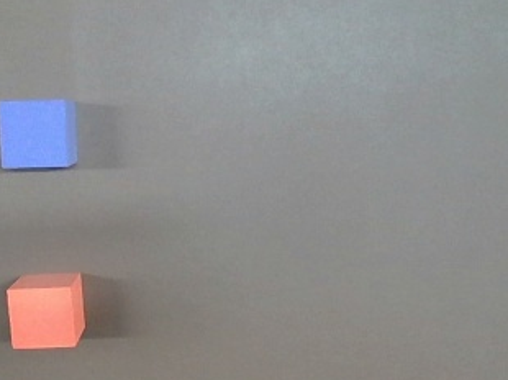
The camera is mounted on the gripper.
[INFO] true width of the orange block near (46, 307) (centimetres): 7.0
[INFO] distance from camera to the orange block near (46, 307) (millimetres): 602
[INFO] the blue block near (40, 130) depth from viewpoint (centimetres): 56.7
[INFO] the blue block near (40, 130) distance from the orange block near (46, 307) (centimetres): 16.5
